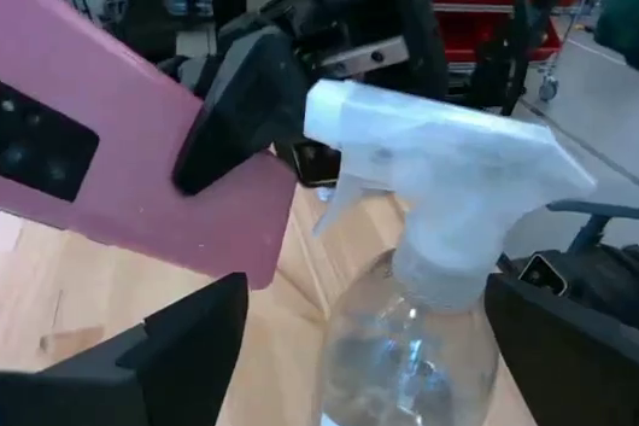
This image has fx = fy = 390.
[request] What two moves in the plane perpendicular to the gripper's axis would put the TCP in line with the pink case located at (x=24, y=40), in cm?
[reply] 11.0 cm to the left; 6.8 cm up.
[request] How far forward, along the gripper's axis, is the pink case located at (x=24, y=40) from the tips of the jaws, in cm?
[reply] 4.1 cm.
